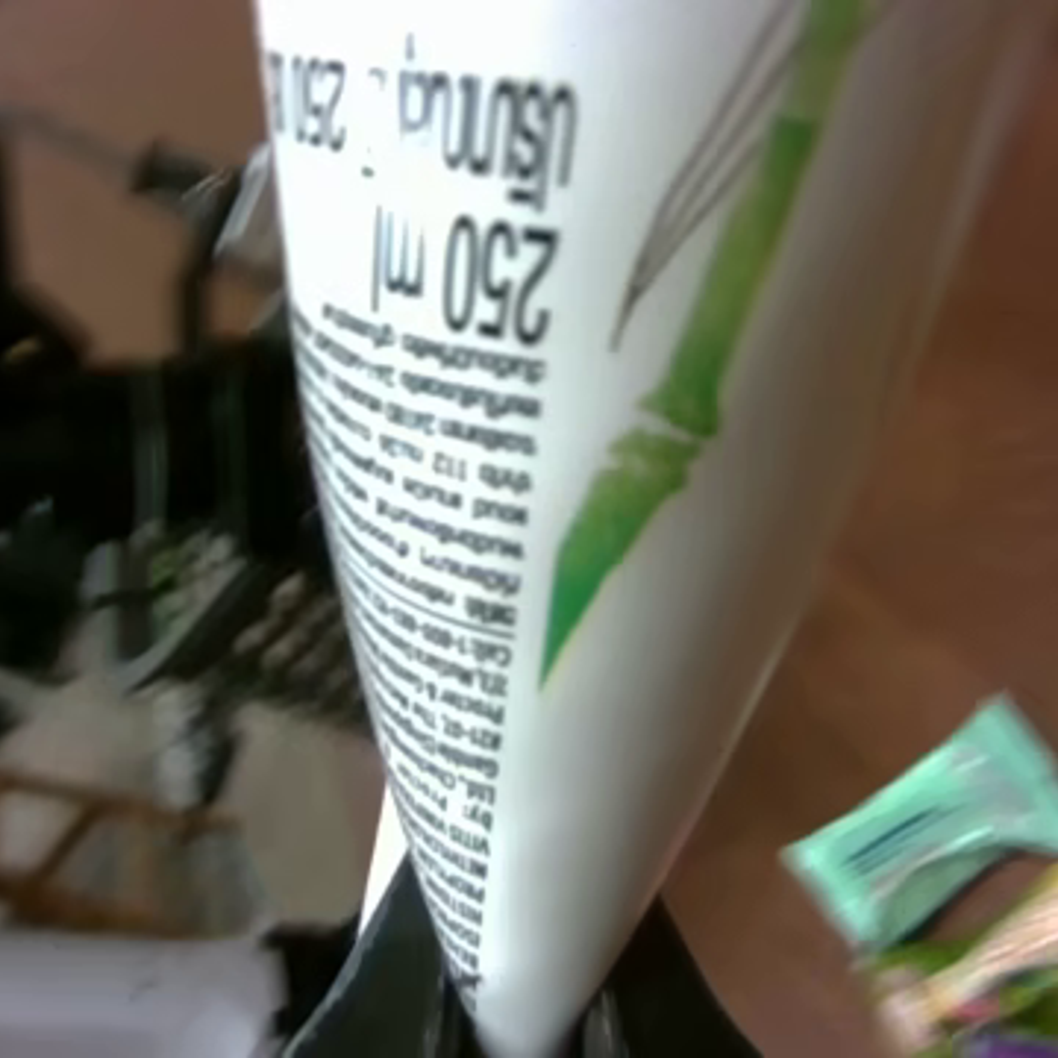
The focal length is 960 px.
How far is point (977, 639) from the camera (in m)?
0.520
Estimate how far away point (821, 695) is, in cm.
56.6
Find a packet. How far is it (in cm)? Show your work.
Position in the image: (983, 803)
Edge pixels: (835, 922), (1054, 758)
Size in pixels = sqrt((1054 - 835)^2 + (922 - 758)^2) = 274 px
Real size ≈ 13.2 cm
Depth = focal length * real size / size in pixels = 960 * 13.2 / 274 = 46.2 cm
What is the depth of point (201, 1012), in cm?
45.7
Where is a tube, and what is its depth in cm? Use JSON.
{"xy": [630, 195], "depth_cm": 5.1}
